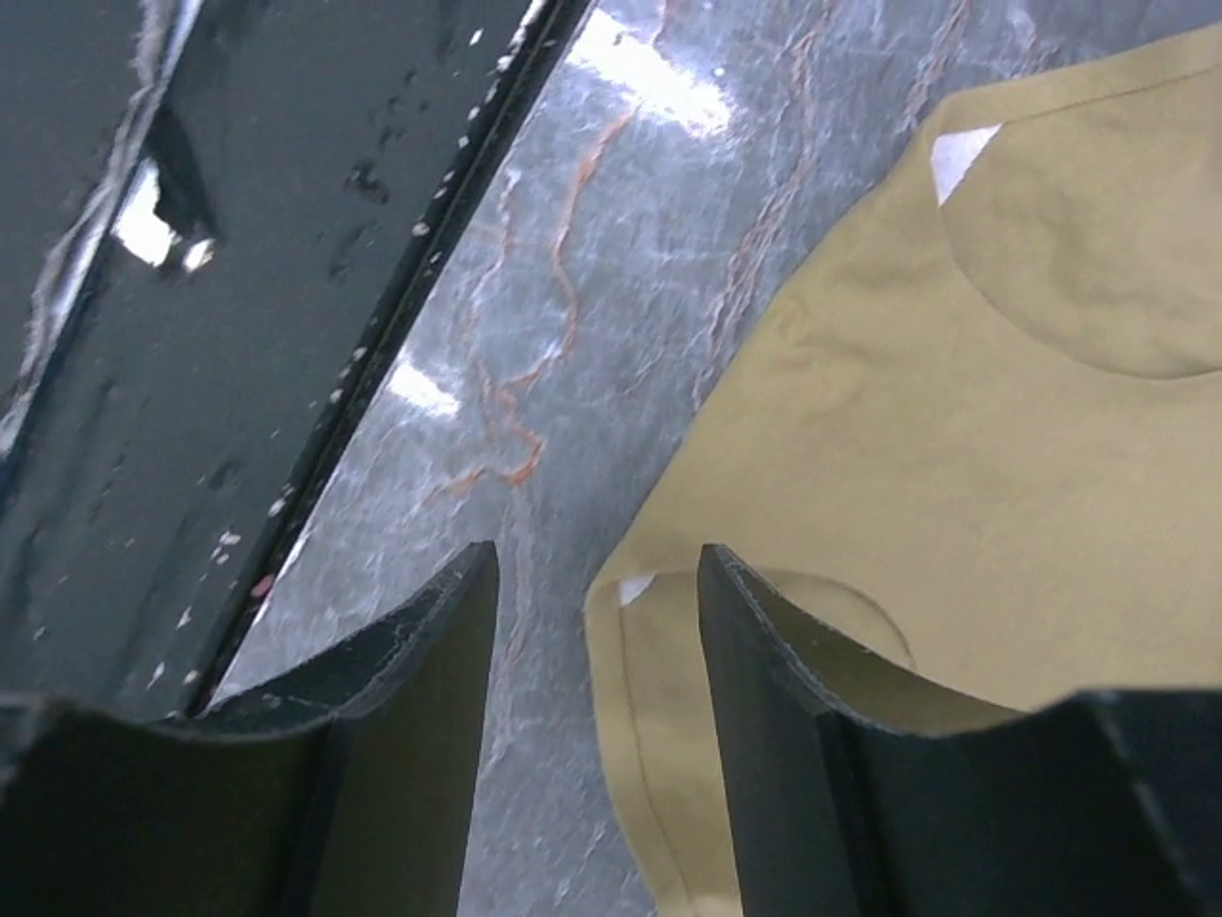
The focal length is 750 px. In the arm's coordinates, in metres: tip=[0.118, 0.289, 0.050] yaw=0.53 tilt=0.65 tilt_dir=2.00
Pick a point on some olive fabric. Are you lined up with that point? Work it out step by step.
Olive fabric: pixel (957, 444)
Where the gripper would land if lowered straight down: (586, 506)
Gap right in the image: about 0.094 m
Gap up in the image: about 0.014 m
Image right, in the arm's axes = (cos(yaw), sin(yaw)) = (cos(0.53), sin(0.53)) = (0.863, 0.506)
Image up, in the arm's axes = (-sin(yaw), cos(yaw)) = (-0.506, 0.863)
Move = gap right * image right + gap up * image up = 0.094 * (0.863, 0.506) + 0.014 * (-0.506, 0.863) = (0.074, 0.060) m
Goal = tip + move = (0.118, 0.289) + (0.074, 0.060) = (0.192, 0.349) m
Distance to move = sqrt(0.074^2 + 0.060^2) = 0.095 m
Lined up (within 0.02 m)? 0.095 >= 0.02, so no
